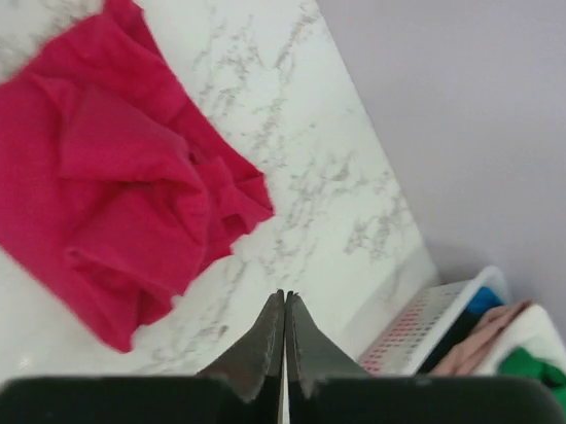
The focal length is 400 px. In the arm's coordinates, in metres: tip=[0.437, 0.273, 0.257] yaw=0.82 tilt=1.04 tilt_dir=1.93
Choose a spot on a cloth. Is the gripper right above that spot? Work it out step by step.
Cloth: at (99, 175)
Spot straight below the gripper: (129, 280)
Gap right in the picture ≈ -0.024 m
Gap up in the picture ≈ 0.074 m
Picture right, in the arm's axes = (cos(yaw), sin(yaw)) = (cos(0.82), sin(0.82)) = (0.682, 0.731)
Picture up, in the arm's axes = (-sin(yaw), cos(yaw)) = (-0.731, 0.682)
Move = gap right × picture right + gap up × picture up = -0.024 × (0.682, 0.731) + 0.074 × (-0.731, 0.682) = (-0.070, 0.033) m
New position = tip + move = (0.437, 0.273) + (-0.070, 0.033) = (0.367, 0.306) m
Length of the move = √((-0.070)² + 0.033²) = 0.077 m
Lined up (within 0.02 m)? 0.077 ≥ 0.02, so no
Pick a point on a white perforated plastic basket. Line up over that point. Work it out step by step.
White perforated plastic basket: at (402, 347)
Spot straight below the gripper: (129, 280)
Gap right in the picture ≈ 0.302 m
Gap up in the picture ≈ -0.089 m
Picture right, in the arm's axes = (cos(yaw), sin(yaw)) = (cos(0.82), sin(0.82)) = (0.682, 0.731)
Picture up, in the arm's axes = (-sin(yaw), cos(yaw)) = (-0.731, 0.682)
Move = gap right × picture right + gap up × picture up = 0.302 × (0.682, 0.731) + (-0.089) × (-0.731, 0.682) = (0.271, 0.160) m
New position = tip + move = (0.437, 0.273) + (0.271, 0.160) = (0.708, 0.433) m
Length of the move = √(0.271² + 0.160²) = 0.315 m
Lined up already (within 0.02 m)? 0.315 ≥ 0.02, so no
